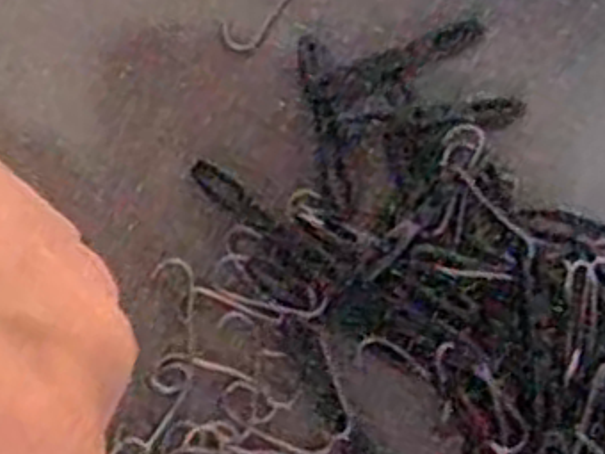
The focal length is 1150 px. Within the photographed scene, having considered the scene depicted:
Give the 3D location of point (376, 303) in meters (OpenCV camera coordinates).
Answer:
(0.026, 0.027, 0.403)

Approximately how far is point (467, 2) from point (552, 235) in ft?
0.306

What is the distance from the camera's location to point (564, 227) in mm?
414

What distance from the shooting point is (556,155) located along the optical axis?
0.424 m

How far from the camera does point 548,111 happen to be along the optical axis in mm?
428

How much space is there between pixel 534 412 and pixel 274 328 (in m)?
0.092

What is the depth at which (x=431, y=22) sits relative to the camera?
1.418ft

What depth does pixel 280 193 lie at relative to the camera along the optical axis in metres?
0.414

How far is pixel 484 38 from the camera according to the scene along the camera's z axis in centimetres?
43.1

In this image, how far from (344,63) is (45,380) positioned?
285 mm

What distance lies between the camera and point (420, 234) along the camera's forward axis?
0.407 metres

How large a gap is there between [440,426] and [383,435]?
19 mm

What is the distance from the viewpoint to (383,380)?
1.309 feet

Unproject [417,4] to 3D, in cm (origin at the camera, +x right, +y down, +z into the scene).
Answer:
(4.2, -8.2, 43.3)

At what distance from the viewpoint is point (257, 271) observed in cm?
40.9

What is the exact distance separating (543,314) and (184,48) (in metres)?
0.161

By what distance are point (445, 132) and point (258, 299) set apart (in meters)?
0.090

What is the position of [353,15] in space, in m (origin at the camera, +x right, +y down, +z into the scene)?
(0.019, -0.078, 0.431)
